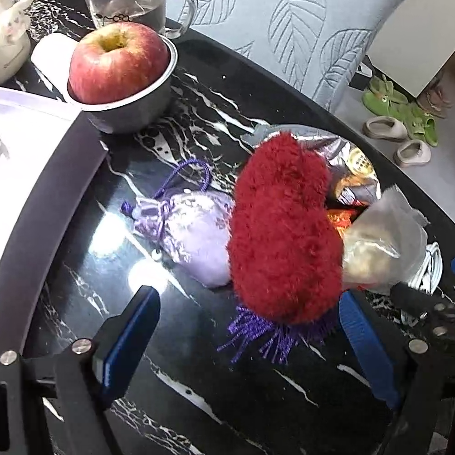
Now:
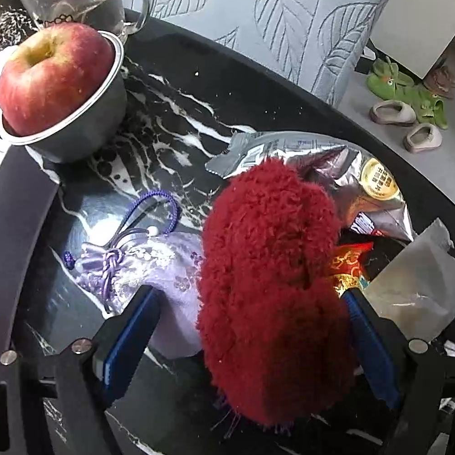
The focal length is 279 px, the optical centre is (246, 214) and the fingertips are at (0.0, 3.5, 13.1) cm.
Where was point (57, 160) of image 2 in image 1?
[109, 131]
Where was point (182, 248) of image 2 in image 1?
[218, 200]
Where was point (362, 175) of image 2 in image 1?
[348, 158]
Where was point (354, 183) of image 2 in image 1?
[343, 164]
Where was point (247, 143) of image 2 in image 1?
[264, 131]
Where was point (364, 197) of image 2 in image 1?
[349, 175]
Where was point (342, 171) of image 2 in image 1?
[334, 154]
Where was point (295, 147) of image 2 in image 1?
[303, 134]
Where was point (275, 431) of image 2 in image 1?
[277, 359]
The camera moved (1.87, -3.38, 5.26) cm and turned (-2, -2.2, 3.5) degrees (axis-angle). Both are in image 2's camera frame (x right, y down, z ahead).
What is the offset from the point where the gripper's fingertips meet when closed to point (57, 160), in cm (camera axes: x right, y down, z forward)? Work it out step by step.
Match in image 1: (109, 131)
Lens distortion: too large to triangulate
Depth: about 15.6 cm
Right of the camera: about -12.9 cm
Down from the camera: about -3.7 cm
From the fingertips = (right, down, depth) - fingertips = (-12.9, -3.7, 15.6) - (0.0, 3.5, 13.1) = (-12.9, -7.2, 2.5) cm
Between the fingers? no
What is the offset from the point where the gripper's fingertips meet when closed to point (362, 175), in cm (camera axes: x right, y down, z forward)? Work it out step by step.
Match in image 1: (348, 158)
Lens distortion: too large to triangulate
Depth: about 13.0 cm
Right of the camera: about 5.8 cm
Down from the camera: about -2.0 cm
From the fingertips = (right, down, depth) - fingertips = (5.8, -2.0, 13.0) - (0.0, 3.5, 13.1) = (5.8, -5.5, -0.1) cm
Between the fingers? no
